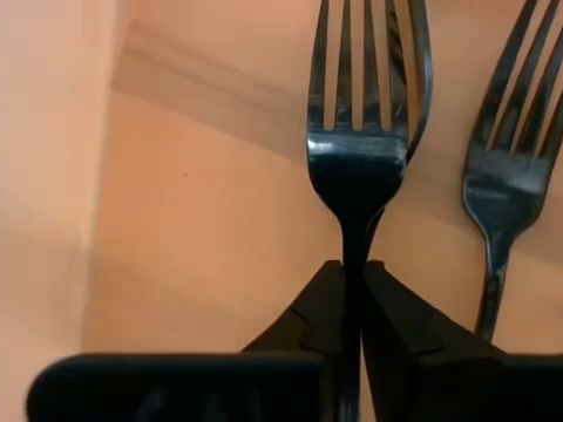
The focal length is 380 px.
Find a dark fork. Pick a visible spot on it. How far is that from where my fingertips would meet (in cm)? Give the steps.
Where the fingertips would meet: at (349, 277), depth ~ 10.9 cm
Dark fork: at (506, 175), depth ~ 11.1 cm
Forward = object depth - fingertip depth = 11.1 - 10.9 = 0.2 cm
Right of the fingertips ~ 4.6 cm
Down from the fingertips ~ -2.9 cm
Straight-line distance = sqrt(forward**2 + right**2 + down**2) = sqrt(0.2**2 + 4.6**2 + (-2.9)**2) = 5.4 cm
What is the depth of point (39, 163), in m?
0.132
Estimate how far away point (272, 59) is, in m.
0.120
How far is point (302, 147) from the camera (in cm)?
12.1
